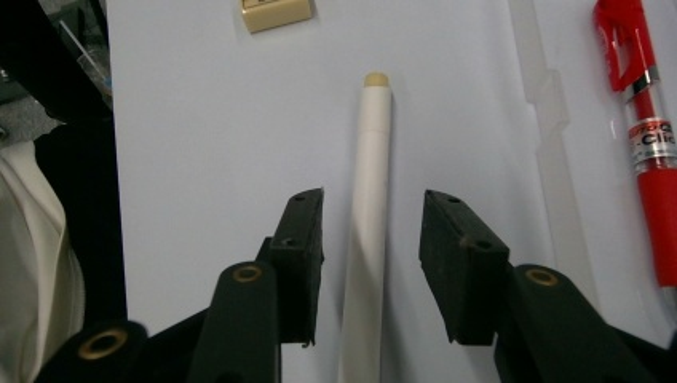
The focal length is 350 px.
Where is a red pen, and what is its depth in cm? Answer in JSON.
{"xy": [621, 64], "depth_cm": 13.5}
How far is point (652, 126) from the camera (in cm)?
12.2
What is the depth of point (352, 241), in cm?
12.3
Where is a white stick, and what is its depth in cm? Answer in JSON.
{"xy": [363, 304], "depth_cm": 11.5}
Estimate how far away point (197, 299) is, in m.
0.130
